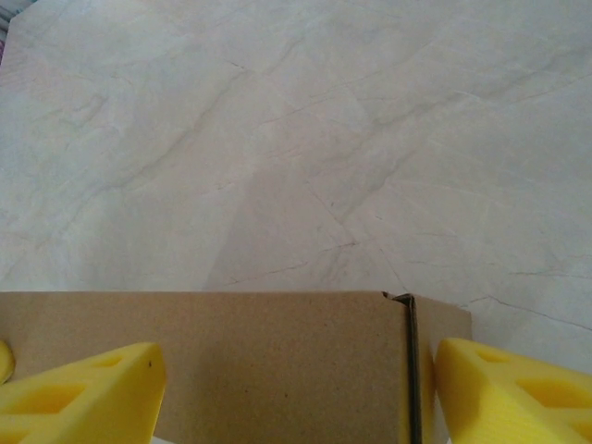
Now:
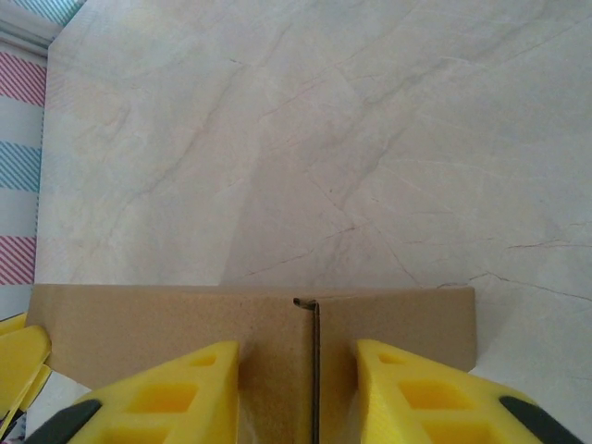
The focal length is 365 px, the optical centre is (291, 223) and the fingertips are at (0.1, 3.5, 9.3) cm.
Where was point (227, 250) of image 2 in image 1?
[209, 255]
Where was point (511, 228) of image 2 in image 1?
[512, 256]
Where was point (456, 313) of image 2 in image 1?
[468, 331]
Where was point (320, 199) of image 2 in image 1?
[320, 211]
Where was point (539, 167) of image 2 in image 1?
[542, 202]
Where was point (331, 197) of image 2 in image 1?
[332, 211]
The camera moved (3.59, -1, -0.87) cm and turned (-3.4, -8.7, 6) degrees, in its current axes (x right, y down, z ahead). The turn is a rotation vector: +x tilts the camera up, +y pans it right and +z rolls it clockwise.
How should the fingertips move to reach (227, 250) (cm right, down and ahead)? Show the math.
In image 1: (209, 255)
Lens distortion: small
Without the rotation = (209, 255) rotated by (3.4, 8.7, -6) degrees = (268, 238)
Parallax in x = 268 - 227 = 41 px
Pixels from centre = 268 - 291 = -23 px
Depth = (focal length * move right - pixels from centre * move ahead) / parallax = (365 * 3.59 - (-23) * (-0.87)) / 41 = (1310.35 - 20.01) / 41 = 1290.34 / 41 = 31.5 cm
Right of the camera = (x - centre x) * depth / focal length = (227 - 291) * 31.5 / 365 = -5.5 cm
Down from the camera = (y - centre y) * depth / focal length = (250 - 223) * 31.5 / 365 = 2.3 cm
From the fingertips = (right, down, depth) - fingertips = (-5.5, 2.3, 31.5) - (0.1, 3.5, 9.3) = (-5.6, -1.2, 22.2) cm
If I closed now, would that point be between the fingertips? no
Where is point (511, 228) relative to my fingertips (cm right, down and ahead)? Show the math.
In image 1: (512, 256)
Lens distortion: small
Without the rotation = (512, 256) rotated by (3.4, 8.7, -6) degrees = (597, 208)
Parallax in x = 597 - 511 = 86 px
Pixels from centre = 597 - 291 = 306 px
Depth = (focal length * move right - pixels from centre * move ahead) / parallax = (365 * 3.59 - 306 * (-0.87)) / 86 = (1310.35 - (-266.22)) / 86 = 1576.57 / 86 = 18.3 cm
Right of the camera = (x - centre x) * depth / focal length = (511 - 291) * 18.3 / 365 = 11.0 cm
Down from the camera = (y - centre y) * depth / focal length = (228 - 223) * 18.3 / 365 = 0.3 cm
From the fingertips = (right, down, depth) - fingertips = (11.0, 0.3, 18.3) - (0.1, 3.5, 9.3) = (10.9, -3.2, 9.0) cm
If I closed now, would that point be between the fingertips? no
